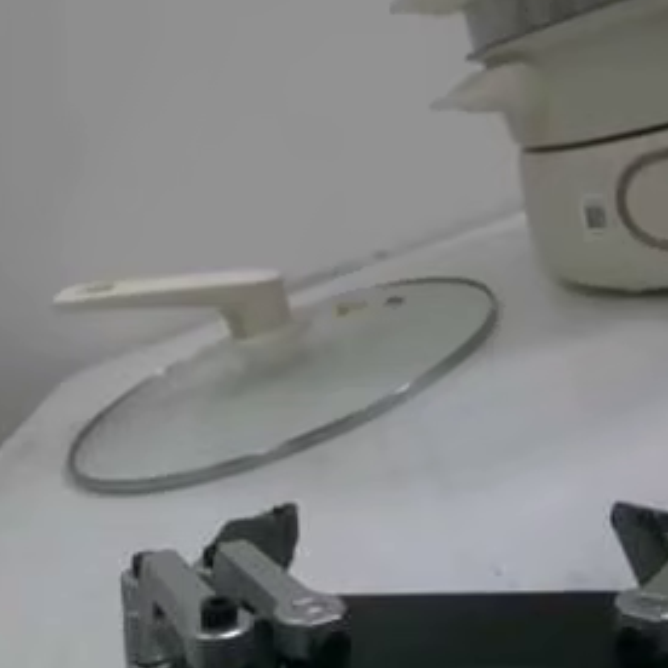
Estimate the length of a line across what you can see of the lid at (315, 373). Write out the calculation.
True span ≈ 27.0 cm
Endpoints: (74, 471), (496, 300)
Span in pixels = √((496 - 74)² + (471 - 300)²) = 455 px
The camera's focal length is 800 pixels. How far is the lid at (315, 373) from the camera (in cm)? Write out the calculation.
Distance from the camera = focal length · true span / span in pixels = 800 · 27.0 / 455 = 47.5 cm
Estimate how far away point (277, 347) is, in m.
0.52
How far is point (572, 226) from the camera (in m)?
0.43
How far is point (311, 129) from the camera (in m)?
0.73
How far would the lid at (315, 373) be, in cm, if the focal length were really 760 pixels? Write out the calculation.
Distance from the camera = focal length · true span / span in pixels = 760 · 27.0 / 455 = 45.1 cm
